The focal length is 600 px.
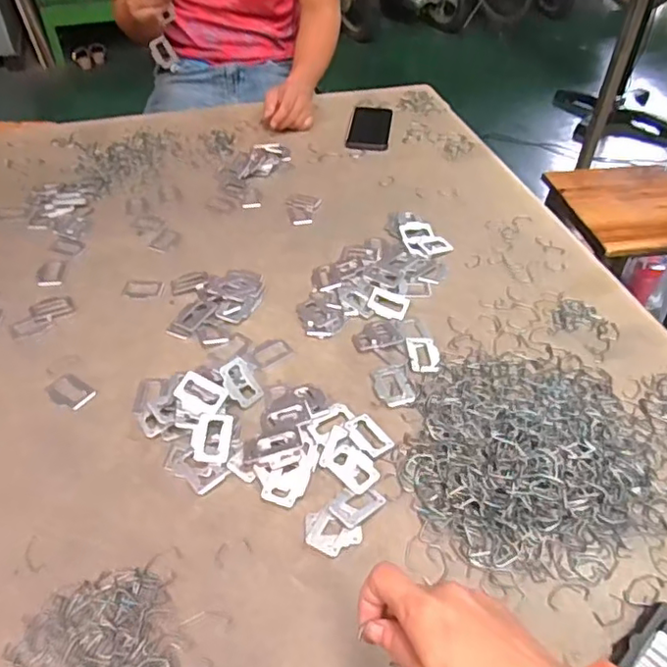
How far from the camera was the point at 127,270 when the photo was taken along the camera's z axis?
0.84 metres

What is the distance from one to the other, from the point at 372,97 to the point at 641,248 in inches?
25.70

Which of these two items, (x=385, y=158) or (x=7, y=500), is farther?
(x=385, y=158)

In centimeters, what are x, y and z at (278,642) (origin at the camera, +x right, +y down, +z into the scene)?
(-4.6, 25.6, 49.7)

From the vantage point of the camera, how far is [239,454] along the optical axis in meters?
0.62

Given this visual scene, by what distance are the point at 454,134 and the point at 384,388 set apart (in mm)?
676

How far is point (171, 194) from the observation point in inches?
39.25

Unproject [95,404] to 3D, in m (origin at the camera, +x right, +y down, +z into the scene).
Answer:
(-0.266, 0.080, 0.671)

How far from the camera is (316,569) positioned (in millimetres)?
539

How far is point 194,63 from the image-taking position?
55.85 inches

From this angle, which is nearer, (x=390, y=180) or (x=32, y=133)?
(x=390, y=180)

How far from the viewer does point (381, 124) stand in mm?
1195

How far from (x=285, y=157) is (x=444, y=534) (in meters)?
0.74

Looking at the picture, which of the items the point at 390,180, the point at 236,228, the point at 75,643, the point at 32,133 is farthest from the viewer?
the point at 32,133

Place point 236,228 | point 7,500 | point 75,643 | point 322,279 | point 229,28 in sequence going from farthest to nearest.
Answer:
point 229,28, point 236,228, point 322,279, point 7,500, point 75,643

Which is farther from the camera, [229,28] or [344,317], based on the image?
[229,28]

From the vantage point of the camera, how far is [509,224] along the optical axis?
0.94m

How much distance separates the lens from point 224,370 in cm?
66.5

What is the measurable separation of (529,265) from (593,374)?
0.711 ft

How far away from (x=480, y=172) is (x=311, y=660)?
84.4 cm

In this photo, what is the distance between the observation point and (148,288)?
816mm

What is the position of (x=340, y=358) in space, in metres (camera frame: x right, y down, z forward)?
(0.009, 0.030, 0.722)

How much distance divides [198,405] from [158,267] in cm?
29.1
